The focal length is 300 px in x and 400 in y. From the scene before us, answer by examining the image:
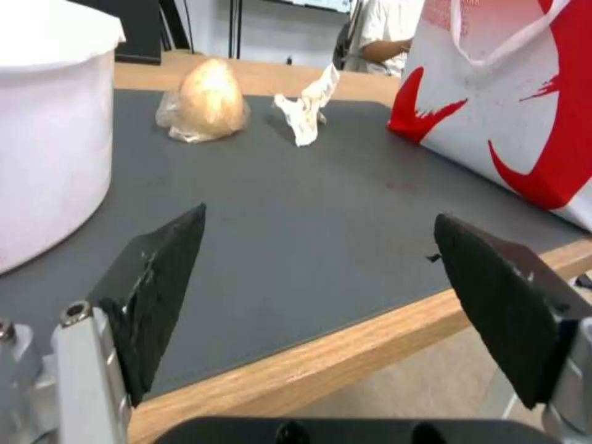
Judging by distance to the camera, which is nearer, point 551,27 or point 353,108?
point 551,27

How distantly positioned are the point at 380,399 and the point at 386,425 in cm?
112.4

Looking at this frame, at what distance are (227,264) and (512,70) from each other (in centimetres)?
34.1

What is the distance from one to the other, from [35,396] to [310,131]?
35.1 cm

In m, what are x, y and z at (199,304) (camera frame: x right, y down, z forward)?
(-0.057, 0.037, 0.180)

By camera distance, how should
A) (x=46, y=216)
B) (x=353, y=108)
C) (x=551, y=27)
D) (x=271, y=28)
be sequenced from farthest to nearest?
(x=271, y=28) > (x=353, y=108) > (x=551, y=27) > (x=46, y=216)

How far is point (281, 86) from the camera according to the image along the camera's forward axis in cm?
59.3

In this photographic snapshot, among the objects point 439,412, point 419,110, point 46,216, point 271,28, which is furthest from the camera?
point 271,28

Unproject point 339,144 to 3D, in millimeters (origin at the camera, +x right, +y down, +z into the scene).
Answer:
(61, -80, 411)

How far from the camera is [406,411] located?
1.031m

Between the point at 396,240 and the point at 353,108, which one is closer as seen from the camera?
the point at 396,240

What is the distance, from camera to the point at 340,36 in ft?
7.505

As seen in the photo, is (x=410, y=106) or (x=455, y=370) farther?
(x=455, y=370)

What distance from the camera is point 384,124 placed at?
0.523 meters

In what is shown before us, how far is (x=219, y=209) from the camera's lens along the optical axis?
250 mm

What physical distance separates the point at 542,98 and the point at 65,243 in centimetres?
44.1

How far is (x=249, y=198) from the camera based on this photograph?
0.271 meters

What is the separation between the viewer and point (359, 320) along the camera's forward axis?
0.194 metres

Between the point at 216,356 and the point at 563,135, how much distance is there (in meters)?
0.384

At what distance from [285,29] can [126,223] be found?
3.120m

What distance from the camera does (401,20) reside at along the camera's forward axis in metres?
2.080

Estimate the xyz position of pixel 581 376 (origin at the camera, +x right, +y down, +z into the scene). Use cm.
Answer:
(6.6, 2.7, 6.9)

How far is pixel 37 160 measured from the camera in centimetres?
15.6
